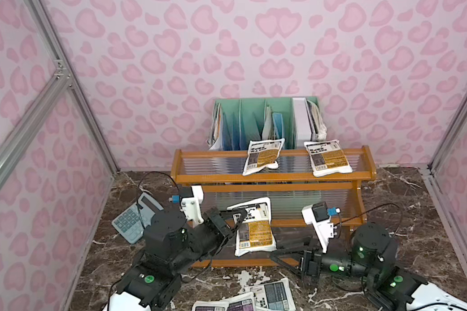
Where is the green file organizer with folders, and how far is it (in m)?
(240, 121), 1.086 m
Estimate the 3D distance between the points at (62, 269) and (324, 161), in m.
0.807
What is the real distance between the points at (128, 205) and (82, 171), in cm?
18.0
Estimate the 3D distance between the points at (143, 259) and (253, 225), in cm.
23.3
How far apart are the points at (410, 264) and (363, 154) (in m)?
0.380
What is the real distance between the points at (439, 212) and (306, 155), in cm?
58.4
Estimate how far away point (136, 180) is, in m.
1.215
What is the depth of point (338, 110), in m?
1.103
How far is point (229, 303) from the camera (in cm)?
90.3
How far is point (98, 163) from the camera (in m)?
1.194
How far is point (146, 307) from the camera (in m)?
0.515
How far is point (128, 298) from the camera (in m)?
0.522
